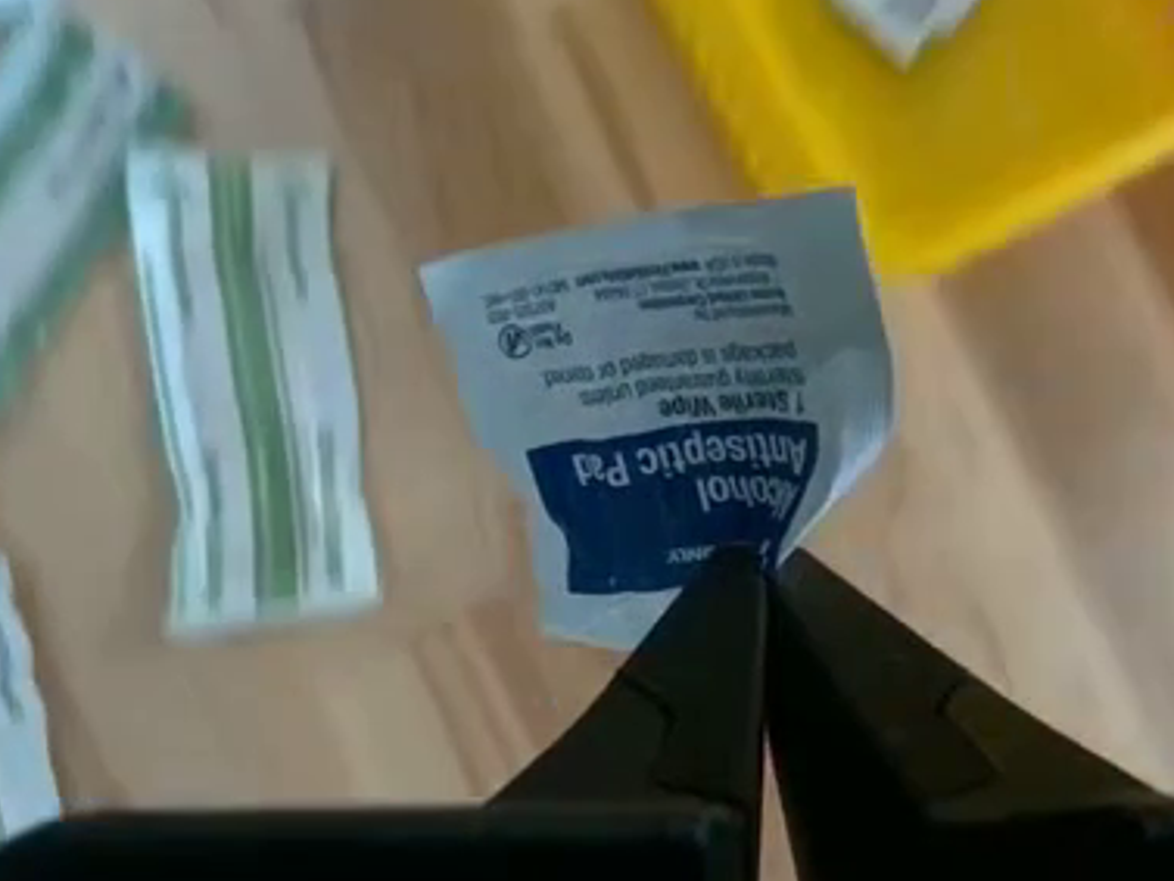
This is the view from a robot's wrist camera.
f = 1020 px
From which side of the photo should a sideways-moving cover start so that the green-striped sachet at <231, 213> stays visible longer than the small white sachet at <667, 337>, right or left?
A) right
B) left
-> A) right
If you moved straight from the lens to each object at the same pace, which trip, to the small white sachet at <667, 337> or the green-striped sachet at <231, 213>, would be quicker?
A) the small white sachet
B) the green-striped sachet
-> A) the small white sachet
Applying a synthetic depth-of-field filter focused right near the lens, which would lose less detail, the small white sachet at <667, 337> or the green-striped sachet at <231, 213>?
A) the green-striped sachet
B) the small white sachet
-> B) the small white sachet
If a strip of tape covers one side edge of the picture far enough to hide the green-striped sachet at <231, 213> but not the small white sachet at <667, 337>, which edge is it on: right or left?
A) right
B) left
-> B) left
